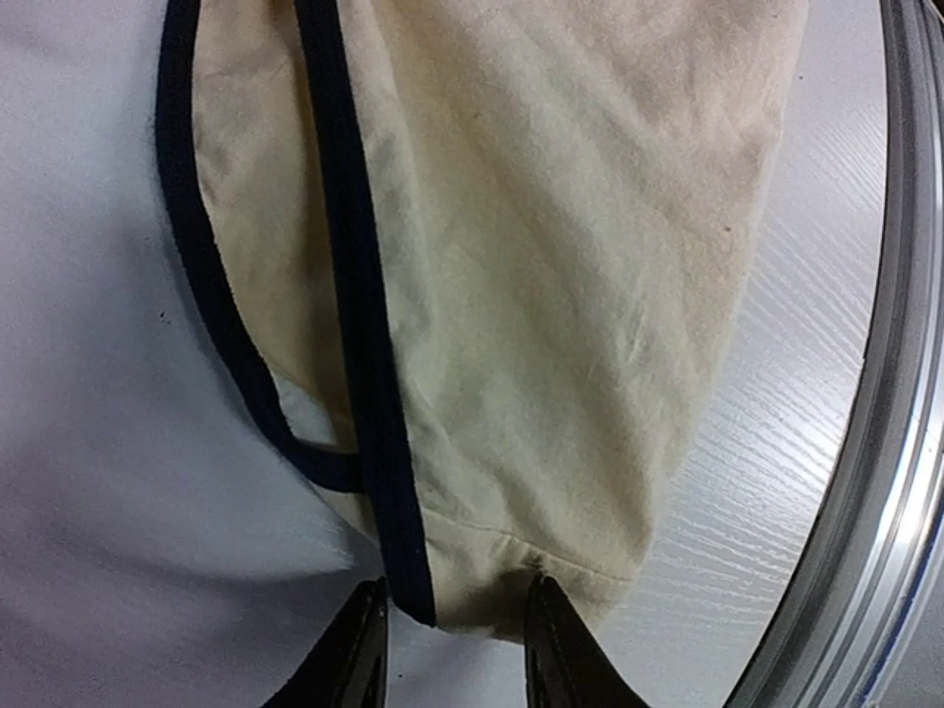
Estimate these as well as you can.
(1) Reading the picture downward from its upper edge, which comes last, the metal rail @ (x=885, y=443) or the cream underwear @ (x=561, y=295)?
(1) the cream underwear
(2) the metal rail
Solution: 2
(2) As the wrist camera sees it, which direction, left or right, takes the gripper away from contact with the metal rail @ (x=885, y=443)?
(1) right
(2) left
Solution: 2
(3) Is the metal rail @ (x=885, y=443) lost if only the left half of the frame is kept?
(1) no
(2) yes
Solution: 2
